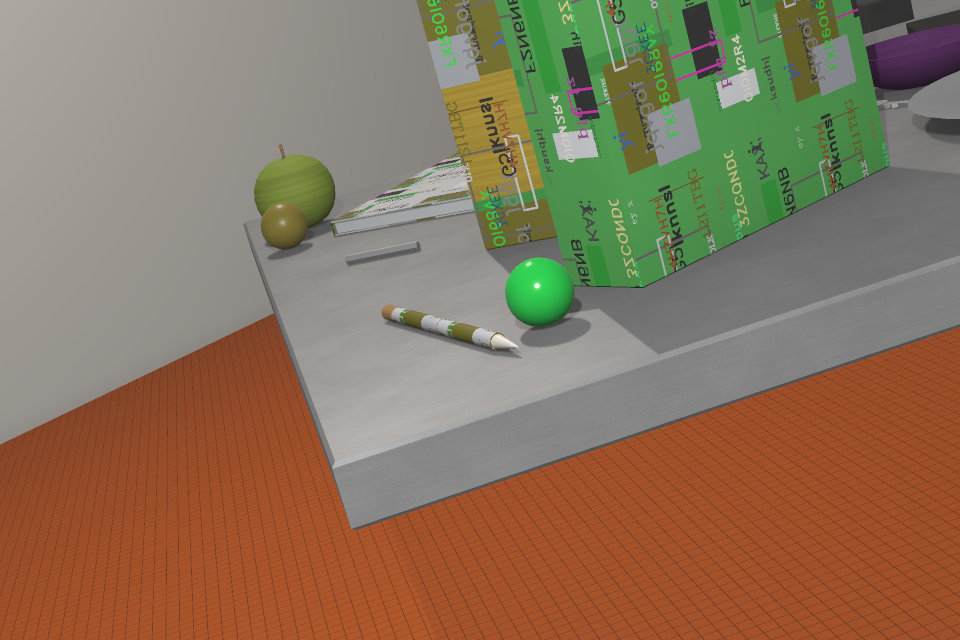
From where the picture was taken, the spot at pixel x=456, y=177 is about 1.12 m away.
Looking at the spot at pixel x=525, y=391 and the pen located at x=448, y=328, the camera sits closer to the spot at pixel x=525, y=391.
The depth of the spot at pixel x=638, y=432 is 0.60 m.
